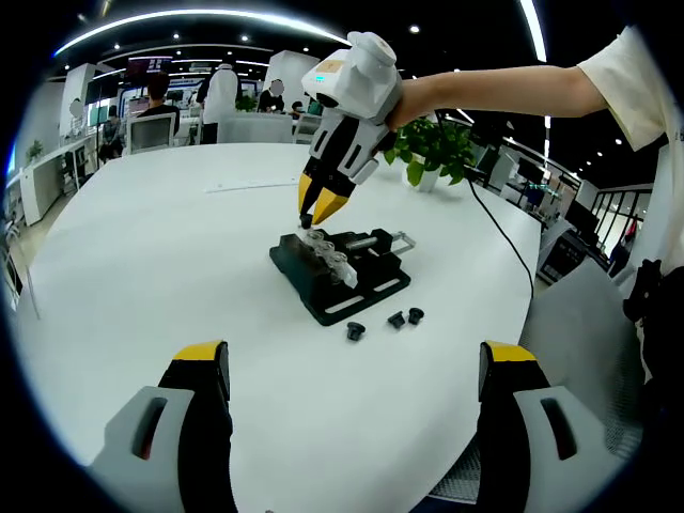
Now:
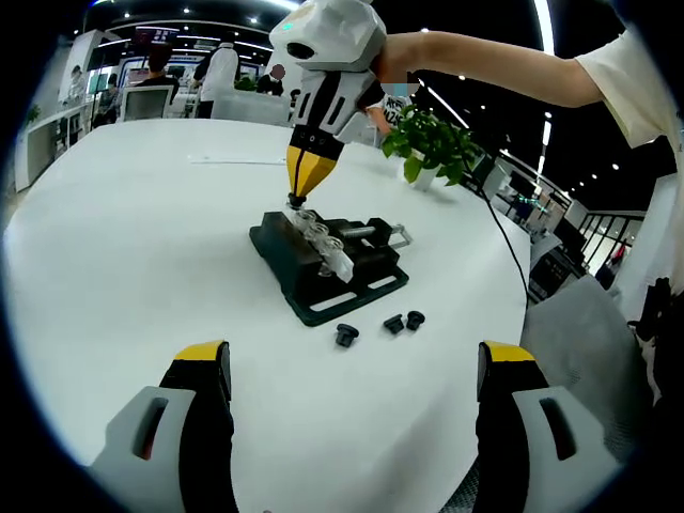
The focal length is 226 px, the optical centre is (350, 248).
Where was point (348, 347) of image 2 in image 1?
[356, 342]
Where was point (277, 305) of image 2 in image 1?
[294, 312]
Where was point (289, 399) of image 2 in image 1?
[310, 383]
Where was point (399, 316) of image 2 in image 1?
[400, 313]
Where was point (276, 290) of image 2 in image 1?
[295, 299]
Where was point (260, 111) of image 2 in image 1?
[263, 129]
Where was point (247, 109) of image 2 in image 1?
[251, 128]
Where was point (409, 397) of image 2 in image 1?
[411, 380]
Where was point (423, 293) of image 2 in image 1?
[427, 293]
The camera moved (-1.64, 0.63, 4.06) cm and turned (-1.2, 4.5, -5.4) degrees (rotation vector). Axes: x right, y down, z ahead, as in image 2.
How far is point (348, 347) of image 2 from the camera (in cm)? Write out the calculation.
Same point in image 1: (356, 342)
Lens distortion: too large to triangulate
Depth ≈ 17.0 cm
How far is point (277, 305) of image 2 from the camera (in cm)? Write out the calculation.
Same point in image 1: (294, 312)
Lens distortion: small
With the camera's turn undone = (294, 312) rotated by (1.2, -4.5, 5.4) degrees = (269, 302)
Parallax in x = 269 - 277 = -8 px, too small to triangulate
Depth ≈ 17.9 cm
